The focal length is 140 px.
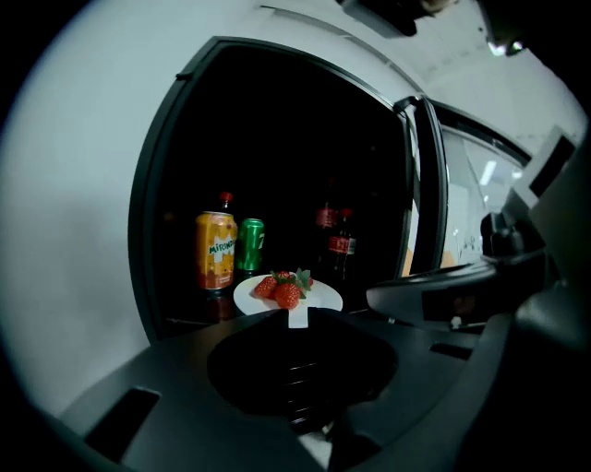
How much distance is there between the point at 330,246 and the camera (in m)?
0.28

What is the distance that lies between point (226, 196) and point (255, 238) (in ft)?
0.33

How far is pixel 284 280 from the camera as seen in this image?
17.5cm

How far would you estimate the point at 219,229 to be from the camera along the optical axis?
0.571 feet

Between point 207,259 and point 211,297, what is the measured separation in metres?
0.06

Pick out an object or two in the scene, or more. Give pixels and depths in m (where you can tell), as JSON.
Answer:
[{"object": "orange can", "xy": [215, 251], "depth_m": 0.173}, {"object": "white plate", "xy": [319, 298]}, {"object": "green can", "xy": [248, 244], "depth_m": 0.276}]

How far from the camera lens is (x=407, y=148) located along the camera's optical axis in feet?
0.58

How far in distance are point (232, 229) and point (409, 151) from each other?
1.039 feet

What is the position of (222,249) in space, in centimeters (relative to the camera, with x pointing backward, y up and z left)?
(-17.8, -1.7, 10.2)

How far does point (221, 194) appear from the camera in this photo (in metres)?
0.24

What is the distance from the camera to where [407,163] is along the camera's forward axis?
18.0 centimetres

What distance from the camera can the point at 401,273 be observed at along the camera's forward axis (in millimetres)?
200

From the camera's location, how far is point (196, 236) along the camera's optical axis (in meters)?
0.17

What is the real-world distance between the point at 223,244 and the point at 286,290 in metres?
0.10

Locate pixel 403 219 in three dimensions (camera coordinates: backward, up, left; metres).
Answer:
(-0.199, 0.029, -0.178)
